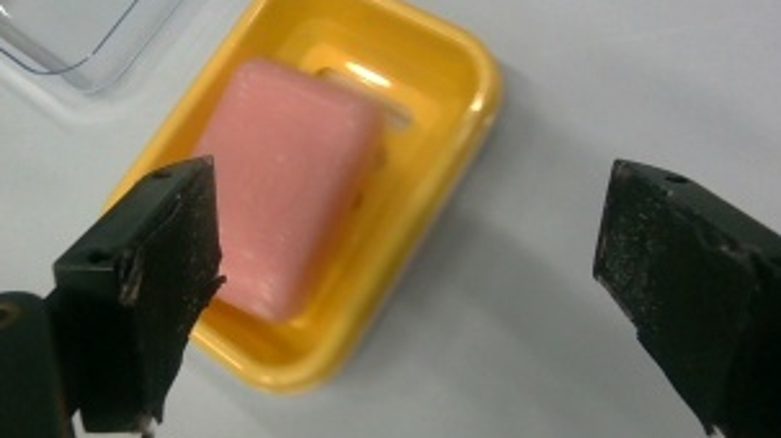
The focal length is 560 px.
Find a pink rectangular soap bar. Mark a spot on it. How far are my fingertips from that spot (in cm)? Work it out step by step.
Where the fingertips would meet: at (396, 202), depth ≈ 11.2 cm
Pink rectangular soap bar: at (295, 130), depth ≈ 17.7 cm
Forward = object depth − fingertip depth = 17.7 − 11.2 = 6.5 cm
Right of the fingertips ≈ -2.7 cm
Down from the fingertips ≈ -1.9 cm
Distance = √(forward² + right² + down²) = √(6.5² + (-2.7)² + (-1.9)²) = 7.3 cm
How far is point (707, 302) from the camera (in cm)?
7.2
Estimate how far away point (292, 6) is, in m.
0.206
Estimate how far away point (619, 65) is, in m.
0.210
